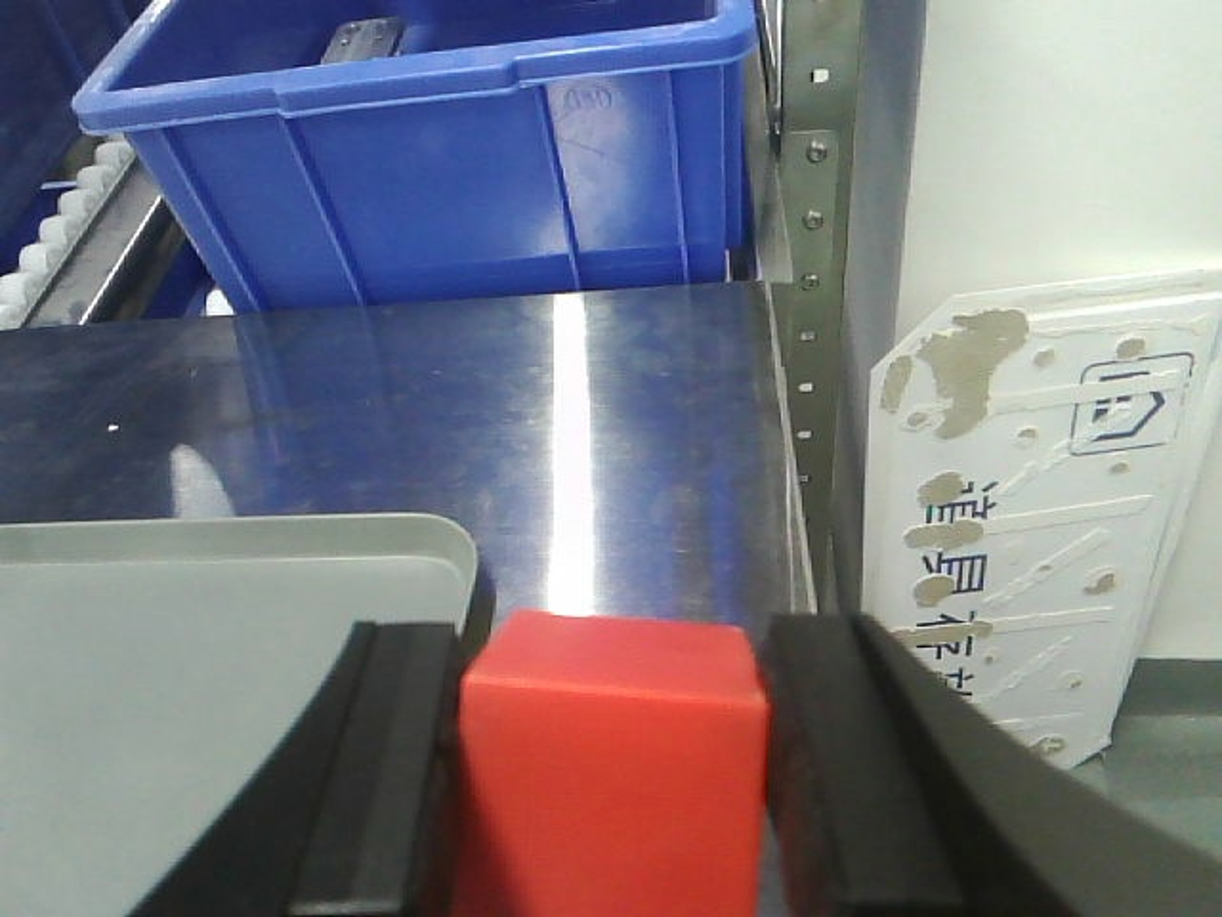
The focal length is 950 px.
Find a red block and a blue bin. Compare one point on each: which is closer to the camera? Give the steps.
Red block: at (613, 734), depth ≈ 10.1 cm
Blue bin: at (545, 144), depth ≈ 48.9 cm
Depths: 10.1 < 48.9
Closer: red block
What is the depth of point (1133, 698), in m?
1.144
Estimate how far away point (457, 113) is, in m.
0.479
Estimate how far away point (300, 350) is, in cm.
54.1
